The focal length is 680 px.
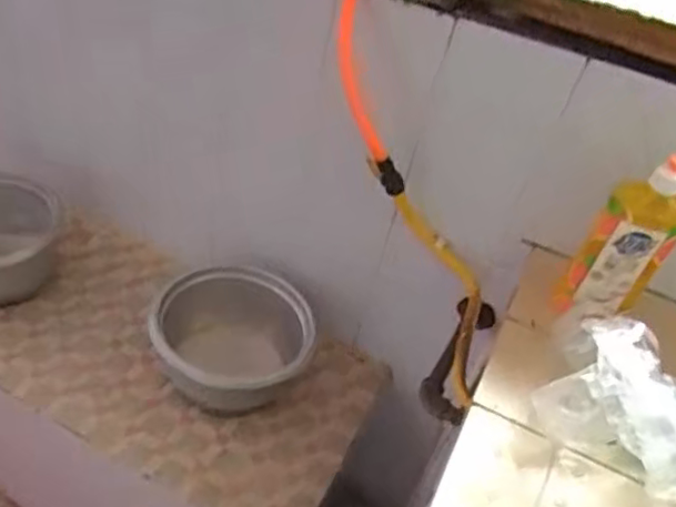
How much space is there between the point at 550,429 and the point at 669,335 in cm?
28.9

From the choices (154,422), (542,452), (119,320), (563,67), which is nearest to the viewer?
(542,452)

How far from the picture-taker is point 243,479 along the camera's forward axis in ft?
3.27

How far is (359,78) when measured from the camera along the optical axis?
0.91 meters

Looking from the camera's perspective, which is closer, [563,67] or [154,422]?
[563,67]

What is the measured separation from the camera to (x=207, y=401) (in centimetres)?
105.1

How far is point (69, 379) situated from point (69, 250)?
32.4 cm

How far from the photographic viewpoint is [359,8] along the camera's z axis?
2.744 ft

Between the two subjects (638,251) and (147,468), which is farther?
(147,468)

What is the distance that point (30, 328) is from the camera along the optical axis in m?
1.11

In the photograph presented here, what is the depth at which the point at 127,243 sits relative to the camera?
1324 mm

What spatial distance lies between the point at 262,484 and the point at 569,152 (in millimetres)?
628

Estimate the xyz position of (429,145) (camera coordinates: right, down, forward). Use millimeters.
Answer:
(119, -145, 948)

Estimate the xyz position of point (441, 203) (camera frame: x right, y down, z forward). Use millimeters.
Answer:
(145, -71, 1013)

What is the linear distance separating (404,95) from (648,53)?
285mm

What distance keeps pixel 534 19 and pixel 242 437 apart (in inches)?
28.02

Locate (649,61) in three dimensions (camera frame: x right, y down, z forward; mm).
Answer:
(309, -192, 739)

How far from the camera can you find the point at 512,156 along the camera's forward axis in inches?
36.74

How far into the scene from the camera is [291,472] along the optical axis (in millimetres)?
1025

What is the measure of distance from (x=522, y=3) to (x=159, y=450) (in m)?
0.77

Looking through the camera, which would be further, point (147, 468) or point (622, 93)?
point (147, 468)

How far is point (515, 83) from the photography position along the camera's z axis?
2.794 feet

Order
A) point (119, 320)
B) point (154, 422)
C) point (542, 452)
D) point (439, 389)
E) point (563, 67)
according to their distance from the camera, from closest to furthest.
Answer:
1. point (542, 452)
2. point (563, 67)
3. point (439, 389)
4. point (154, 422)
5. point (119, 320)
